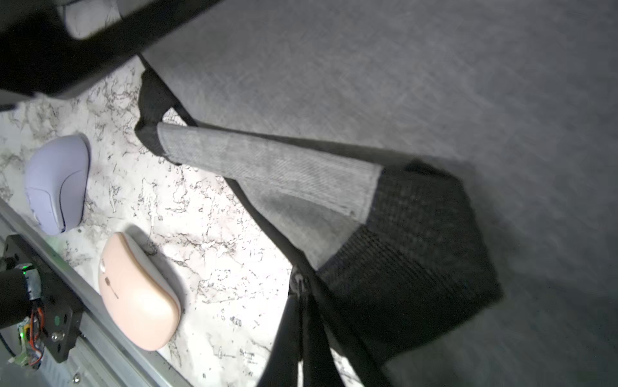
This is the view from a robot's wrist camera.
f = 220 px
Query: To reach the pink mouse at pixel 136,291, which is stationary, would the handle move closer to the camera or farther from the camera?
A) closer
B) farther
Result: B
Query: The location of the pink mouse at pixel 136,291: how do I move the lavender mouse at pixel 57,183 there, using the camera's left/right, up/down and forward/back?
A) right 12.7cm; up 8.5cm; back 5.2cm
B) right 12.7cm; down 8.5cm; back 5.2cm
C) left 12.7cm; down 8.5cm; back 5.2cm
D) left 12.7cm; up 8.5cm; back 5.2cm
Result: B
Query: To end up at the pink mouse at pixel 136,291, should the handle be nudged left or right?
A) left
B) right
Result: A
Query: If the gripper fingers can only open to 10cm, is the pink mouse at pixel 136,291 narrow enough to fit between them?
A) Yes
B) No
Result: A
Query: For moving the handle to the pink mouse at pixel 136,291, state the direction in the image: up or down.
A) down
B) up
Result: A
